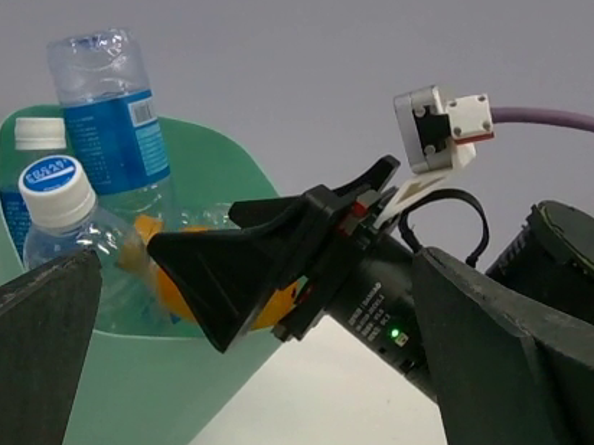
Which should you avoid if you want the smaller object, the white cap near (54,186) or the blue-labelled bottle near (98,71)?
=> The blue-labelled bottle
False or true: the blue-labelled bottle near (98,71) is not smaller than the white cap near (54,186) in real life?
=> True
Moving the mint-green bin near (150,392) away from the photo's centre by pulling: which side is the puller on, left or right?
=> Left
